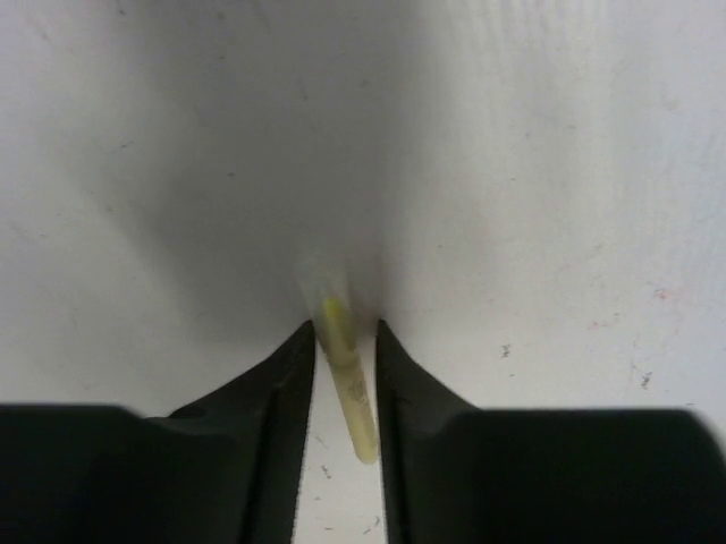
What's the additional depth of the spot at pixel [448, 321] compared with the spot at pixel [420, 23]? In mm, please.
61
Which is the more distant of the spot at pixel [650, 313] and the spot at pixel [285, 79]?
spot at pixel [650, 313]
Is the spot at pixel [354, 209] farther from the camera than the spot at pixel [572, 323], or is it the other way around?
spot at pixel [572, 323]
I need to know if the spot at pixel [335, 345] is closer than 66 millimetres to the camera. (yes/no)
No
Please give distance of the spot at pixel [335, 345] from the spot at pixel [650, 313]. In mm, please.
103
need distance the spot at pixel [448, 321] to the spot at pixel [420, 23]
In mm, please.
89
